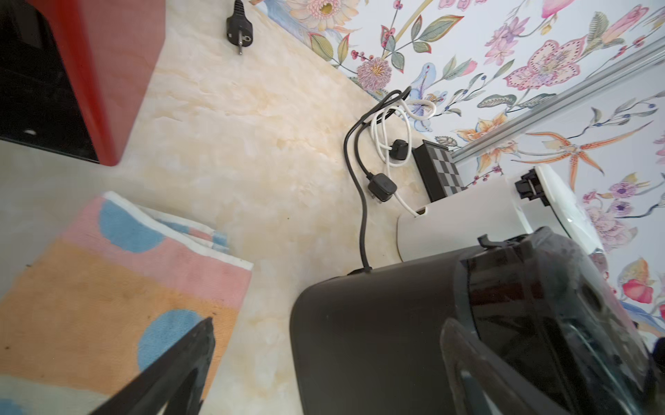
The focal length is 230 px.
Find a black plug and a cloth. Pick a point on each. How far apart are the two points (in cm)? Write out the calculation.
Black plug: at (239, 26), depth ≈ 32.5 cm
Cloth: at (137, 273), depth ≈ 15.9 cm
Difference in the image plane ≈ 27.6 cm
Depth difference = 32.5 - 15.9 = 16.6 cm
Total distance = √(difference in the image plane² + depth difference²) = √(27.6² + 16.6²) = 32.2 cm
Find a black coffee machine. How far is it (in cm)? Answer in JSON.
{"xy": [386, 349], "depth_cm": 16.4}
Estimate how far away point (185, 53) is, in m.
0.29
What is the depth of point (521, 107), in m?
0.69
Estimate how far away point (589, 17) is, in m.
0.48
